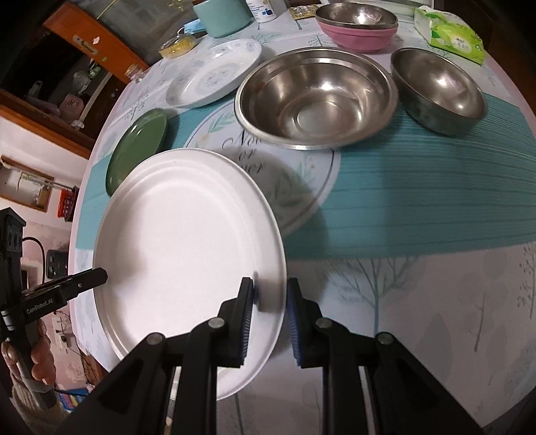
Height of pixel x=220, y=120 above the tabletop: 0.000 metres
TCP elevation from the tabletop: 0.044 metres
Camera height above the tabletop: 0.171 metres
